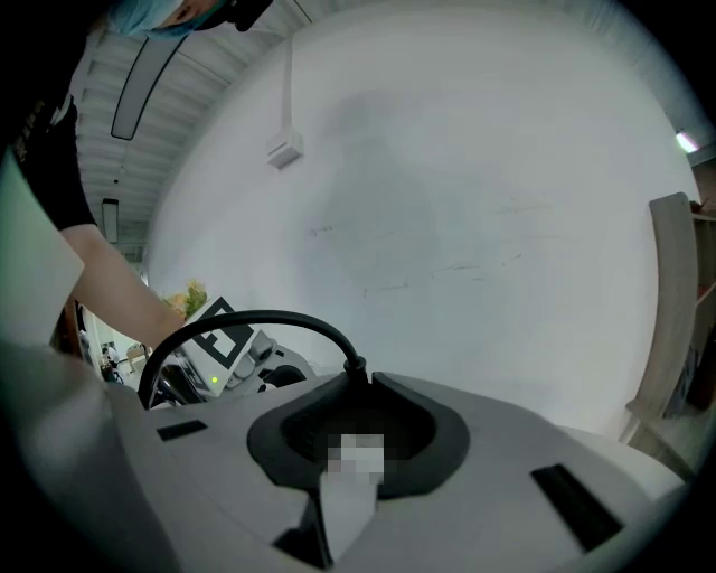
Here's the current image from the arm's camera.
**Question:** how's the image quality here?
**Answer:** Evenly lit but a bit soft, with strong fisheye distortion, dark corners and a small pixelated patch near the bottom.

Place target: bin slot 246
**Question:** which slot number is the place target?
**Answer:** Slot 246

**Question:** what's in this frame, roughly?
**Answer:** A fisheye view over a grey device housing with a black cable, facing a scuffed white wall, with a person in a face mask reaching in at the left and wooden shelving on the right.

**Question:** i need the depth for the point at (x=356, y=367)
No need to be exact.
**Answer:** 10 cm

